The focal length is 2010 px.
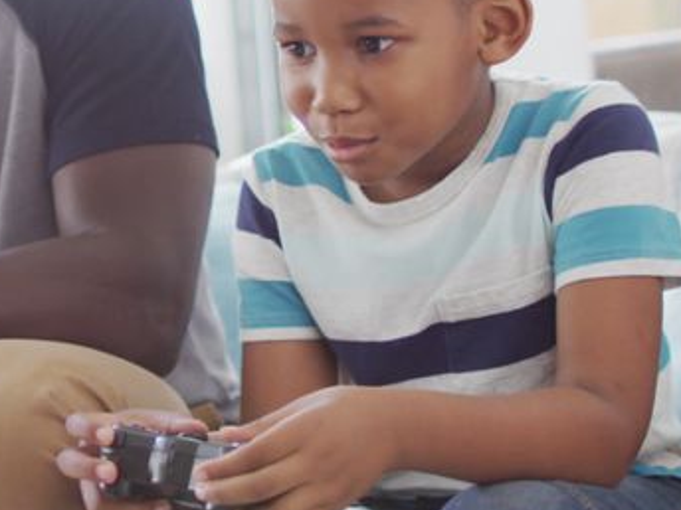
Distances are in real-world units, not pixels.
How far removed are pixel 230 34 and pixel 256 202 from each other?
2609mm

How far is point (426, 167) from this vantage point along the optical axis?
4.65 ft

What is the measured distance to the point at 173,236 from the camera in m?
1.56

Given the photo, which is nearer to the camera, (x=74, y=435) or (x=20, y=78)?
(x=74, y=435)

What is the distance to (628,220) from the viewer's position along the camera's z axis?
1.30 metres

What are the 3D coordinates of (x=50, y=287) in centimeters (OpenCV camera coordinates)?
(-22, 2, 149)

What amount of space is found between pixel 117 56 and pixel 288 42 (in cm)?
32

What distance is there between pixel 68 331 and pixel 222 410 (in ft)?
0.90

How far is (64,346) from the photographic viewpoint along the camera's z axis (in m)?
1.37

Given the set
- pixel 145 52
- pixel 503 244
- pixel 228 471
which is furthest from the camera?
pixel 145 52

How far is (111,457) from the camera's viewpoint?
1207mm

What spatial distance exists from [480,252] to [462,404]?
17 centimetres

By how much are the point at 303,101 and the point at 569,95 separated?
0.61 feet

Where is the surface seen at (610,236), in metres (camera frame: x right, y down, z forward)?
(0.17, -0.01, 1.29)

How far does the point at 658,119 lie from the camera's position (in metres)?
2.28

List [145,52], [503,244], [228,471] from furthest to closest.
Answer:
[145,52] > [503,244] > [228,471]

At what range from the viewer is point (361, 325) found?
139cm

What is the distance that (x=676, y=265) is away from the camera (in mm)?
1303

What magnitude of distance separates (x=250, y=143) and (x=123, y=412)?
2.77 meters

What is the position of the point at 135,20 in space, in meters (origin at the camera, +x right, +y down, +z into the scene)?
(-0.17, -0.19, 1.64)

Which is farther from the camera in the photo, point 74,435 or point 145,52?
point 145,52

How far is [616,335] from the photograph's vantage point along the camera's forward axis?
127cm
